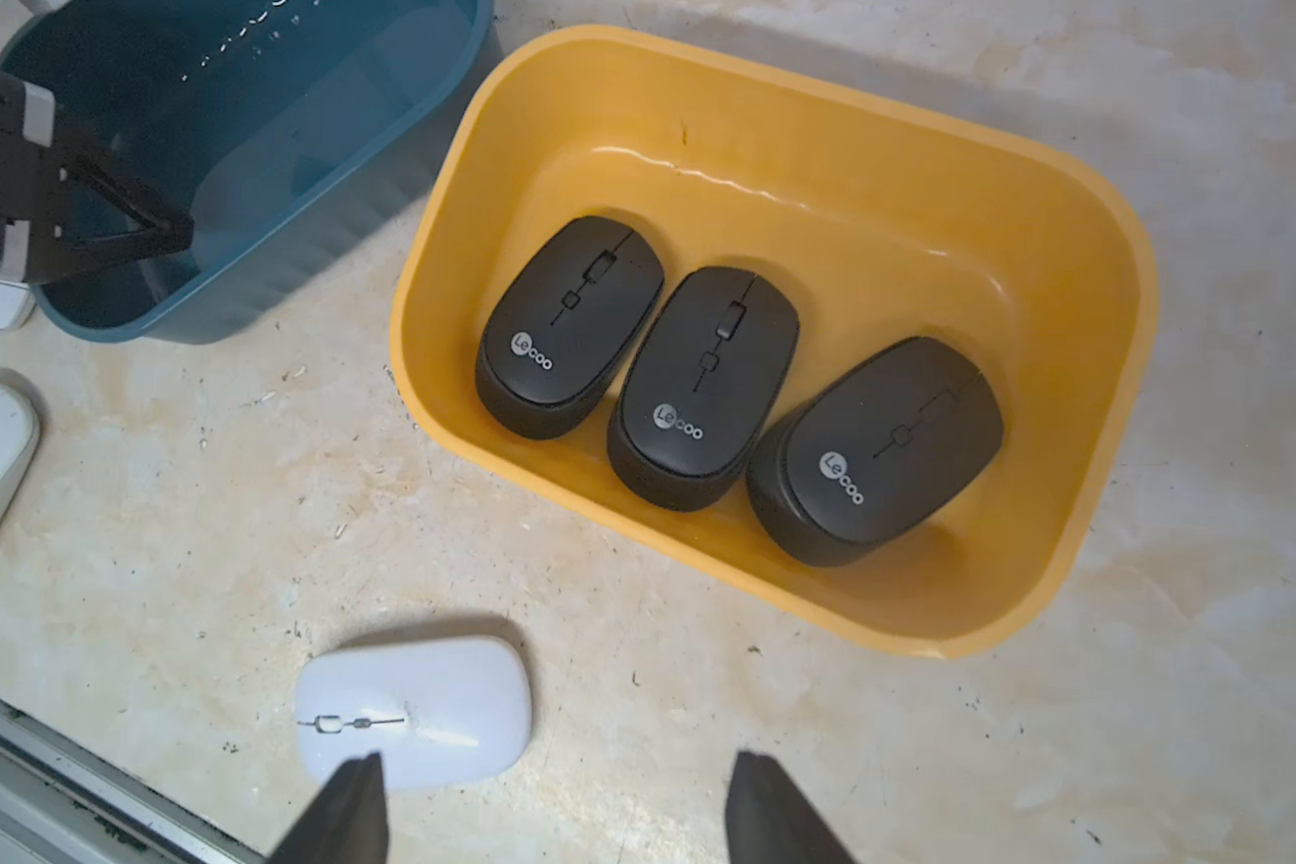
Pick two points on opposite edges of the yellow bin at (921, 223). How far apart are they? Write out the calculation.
Real size ≈ 24.2 cm
Edges: (430, 202), (1113, 453)
Size in the image = √((1113 − 430)² + (453 − 202)²) = 728 px
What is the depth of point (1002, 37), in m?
0.281
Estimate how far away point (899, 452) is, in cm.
24.4
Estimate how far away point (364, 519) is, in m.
0.319
